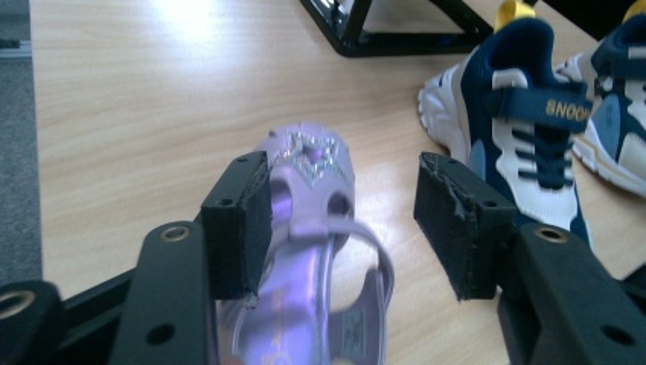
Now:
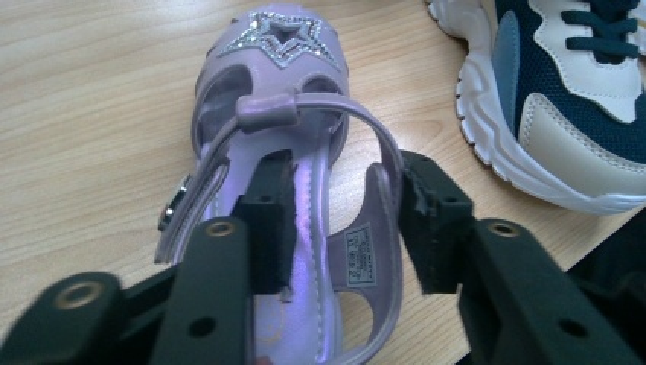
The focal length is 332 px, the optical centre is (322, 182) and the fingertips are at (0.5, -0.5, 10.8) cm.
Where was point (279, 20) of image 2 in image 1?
[309, 142]
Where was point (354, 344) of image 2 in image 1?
out of view
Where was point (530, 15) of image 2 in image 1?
[493, 147]
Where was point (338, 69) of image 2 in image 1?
[349, 184]
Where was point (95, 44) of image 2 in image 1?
[158, 134]
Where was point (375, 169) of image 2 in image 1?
[375, 274]
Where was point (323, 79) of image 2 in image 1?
[339, 194]
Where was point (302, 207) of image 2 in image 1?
[310, 286]
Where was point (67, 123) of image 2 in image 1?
[132, 199]
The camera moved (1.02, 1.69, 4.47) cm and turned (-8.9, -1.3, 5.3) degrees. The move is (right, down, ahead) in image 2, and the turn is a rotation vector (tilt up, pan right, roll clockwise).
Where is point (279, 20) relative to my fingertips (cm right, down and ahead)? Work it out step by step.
Match in image 1: (309, 142)
Lens distortion: small
Corrected for the turn = (309, 142) rotated by (8.9, 1.3, -5.3) degrees = (310, 89)
Shift in y = 89 - 20 = 69 px
Pixels from centre = 89 - 182 = -93 px
Depth = (focal length × move down - pixels from centre × move ahead) / shift = (332 × 1.69 - (-93) × 4.47) / 69 = (561.08 - (-415.71)) / 69 = 976.79 / 69 = 14.2 cm
Right of the camera = (x - centre x) × depth / focal length = (279 - 322) × 14.2 / 332 = -1.8 cm
Down from the camera = (y - centre y) × depth / focal length = (20 - 182) × 14.2 / 332 = -6.9 cm
Offset = (right, down, depth) - fingertips = (-1.8, -6.9, 14.2) - (0.5, -0.5, 10.8) = (-2.3, -6.4, 3.4) cm
Between the fingers? no
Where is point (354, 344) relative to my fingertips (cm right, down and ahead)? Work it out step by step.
Match in image 1: out of view, so can't triangulate
Depth ≈ 12.9 cm
Right of the camera = (x - centre x) × depth / focal length = (354 - 322) × 12.9 / 332 = 1.2 cm
Down from the camera = (y - centre y) × depth / focal length = (344 - 182) × 12.9 / 332 = 6.3 cm
Offset = (right, down, depth) - fingertips = (1.2, 6.3, 12.9) - (0.5, -0.5, 10.8) = (0.7, 6.8, 2.1) cm
Between the fingers? no
